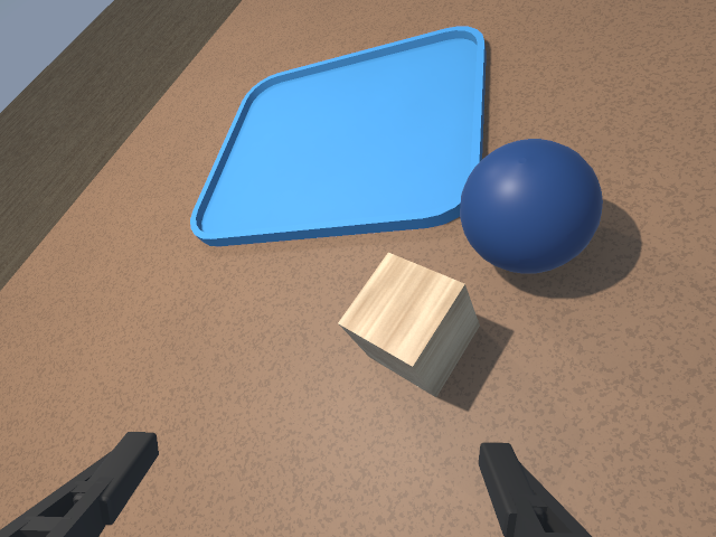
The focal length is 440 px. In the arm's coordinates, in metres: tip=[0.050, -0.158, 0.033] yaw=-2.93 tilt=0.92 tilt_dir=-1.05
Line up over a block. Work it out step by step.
Block: pixel (412, 321)
Going straight down, the gripper lands at: (426, 500)
Gap right in the image: about 0.008 m (measured parallel to the ground, though from here the point appears left of the landing spot)
Gap up in the image: about 0.068 m
Image right, in the arm's axes = (cos(yaw), sin(yaw)) = (cos(-2.93), sin(-2.93)) = (-0.978, -0.210)
Image up, in the arm's axes = (-sin(yaw), cos(yaw)) = (0.210, -0.978)
Move = gap right * image right + gap up * image up = 0.008 * (-0.978, -0.210) + 0.068 * (0.210, -0.978) = (0.006, -0.068) m
Target = tip + move = (0.050, -0.158) + (0.006, -0.068) = (0.056, -0.226) m
Distance to move = sqrt(0.006^2 + (-0.068)^2) = 0.068 m
Already lined up (within 0.02 m)? 0.068 >= 0.02, so no
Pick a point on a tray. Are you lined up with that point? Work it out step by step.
Tray: pixel (351, 144)
Going straight down, the gripper lands at: (426, 500)
Gap right in the image: about -0.045 m
Gap up in the image: about 0.252 m
Image right, in the arm's axes = (cos(yaw), sin(yaw)) = (cos(-2.93), sin(-2.93)) = (-0.978, -0.210)
Image up, in the arm's axes = (-sin(yaw), cos(yaw)) = (0.210, -0.978)
Move = gap right * image right + gap up * image up = -0.045 * (-0.978, -0.210) + 0.252 * (0.210, -0.978) = (0.097, -0.237) m
Target = tip + move = (0.050, -0.158) + (0.097, -0.237) = (0.147, -0.395) m
Distance to move = sqrt(0.097^2 + (-0.237)^2) = 0.256 m
Lined up (within 0.02 m)? 0.256 >= 0.02, so no
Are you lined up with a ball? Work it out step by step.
Ball: pixel (530, 206)
Going straight down, the gripper lands at: (426, 500)
Gap right in the image: about 0.067 m
Gap up in the image: about 0.107 m
Image right, in the arm's axes = (cos(yaw), sin(yaw)) = (cos(-2.93), sin(-2.93)) = (-0.978, -0.210)
Image up, in the arm's axes = (-sin(yaw), cos(yaw)) = (0.210, -0.978)
Move = gap right * image right + gap up * image up = 0.067 * (-0.978, -0.210) + 0.107 * (0.210, -0.978) = (-0.043, -0.119) m
Target = tip + move = (0.050, -0.158) + (-0.043, -0.119) = (0.007, -0.277) m
Distance to move = sqrt((-0.043)^2 + (-0.119)^2) = 0.127 m
Lined up (within 0.02 m)? 0.127 >= 0.02, so no
